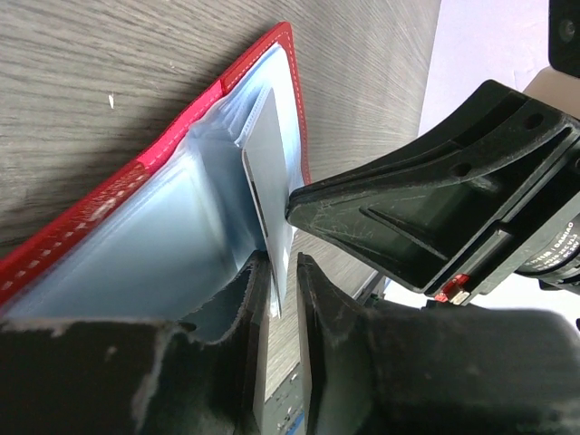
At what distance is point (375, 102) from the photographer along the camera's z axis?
32.6 centimetres

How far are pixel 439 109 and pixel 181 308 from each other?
23.88 inches

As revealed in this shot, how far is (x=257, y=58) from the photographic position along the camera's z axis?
0.14m

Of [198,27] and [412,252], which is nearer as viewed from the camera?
[198,27]

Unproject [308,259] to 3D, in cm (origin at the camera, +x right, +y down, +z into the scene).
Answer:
(0.7, 1.5, 13.2)

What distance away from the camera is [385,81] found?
344 mm

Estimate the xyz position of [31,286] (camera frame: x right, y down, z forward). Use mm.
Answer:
(-56, 15, 76)

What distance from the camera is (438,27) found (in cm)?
58.7

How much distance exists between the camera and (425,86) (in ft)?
1.91

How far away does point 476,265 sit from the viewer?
170 millimetres

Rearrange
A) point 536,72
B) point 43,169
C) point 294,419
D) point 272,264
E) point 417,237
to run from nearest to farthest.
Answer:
point 43,169
point 272,264
point 417,237
point 294,419
point 536,72

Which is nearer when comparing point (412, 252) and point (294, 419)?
point (412, 252)

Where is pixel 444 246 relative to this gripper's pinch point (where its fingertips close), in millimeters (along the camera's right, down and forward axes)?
(76, -5, 20)

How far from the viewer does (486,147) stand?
149 mm

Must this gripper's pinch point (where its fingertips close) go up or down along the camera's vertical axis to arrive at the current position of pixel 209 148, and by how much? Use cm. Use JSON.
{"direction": "up", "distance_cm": 4.1}

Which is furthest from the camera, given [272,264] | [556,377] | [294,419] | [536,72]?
[536,72]

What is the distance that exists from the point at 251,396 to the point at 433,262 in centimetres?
12.9

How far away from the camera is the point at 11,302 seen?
0.239 ft

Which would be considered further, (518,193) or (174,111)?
(518,193)

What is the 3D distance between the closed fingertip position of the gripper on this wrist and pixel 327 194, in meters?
0.04

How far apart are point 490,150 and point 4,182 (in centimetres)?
16.2

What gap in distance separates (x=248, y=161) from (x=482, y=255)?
0.394 ft

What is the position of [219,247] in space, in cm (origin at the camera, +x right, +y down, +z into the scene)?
(-2.6, 1.0, 13.1)

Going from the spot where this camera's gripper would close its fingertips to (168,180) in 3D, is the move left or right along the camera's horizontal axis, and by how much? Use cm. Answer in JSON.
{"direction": "left", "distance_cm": 3.3}

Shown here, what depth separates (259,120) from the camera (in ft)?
0.41

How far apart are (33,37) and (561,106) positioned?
0.664 ft

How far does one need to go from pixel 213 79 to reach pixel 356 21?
6.37 inches
